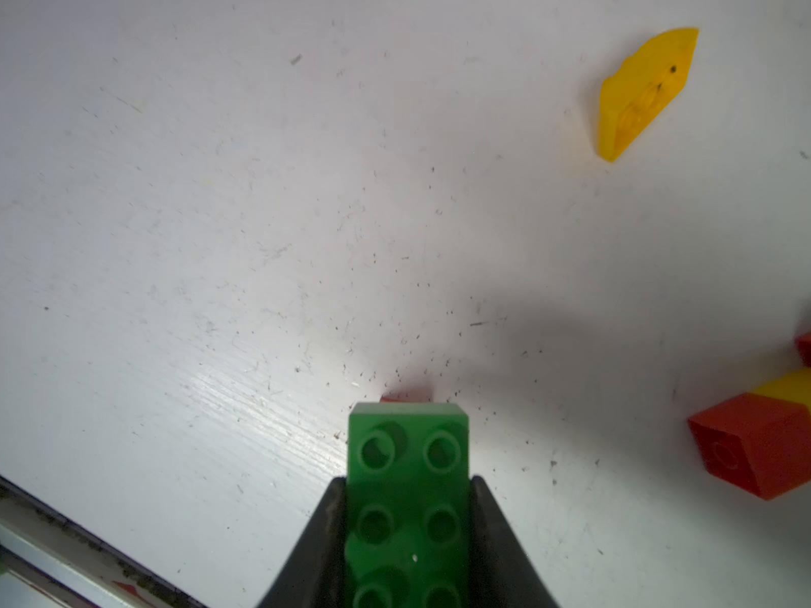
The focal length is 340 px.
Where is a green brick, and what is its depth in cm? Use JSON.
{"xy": [408, 518], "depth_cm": 8.2}
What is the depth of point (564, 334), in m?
0.20
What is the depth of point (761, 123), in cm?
21.1
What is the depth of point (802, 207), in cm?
20.9
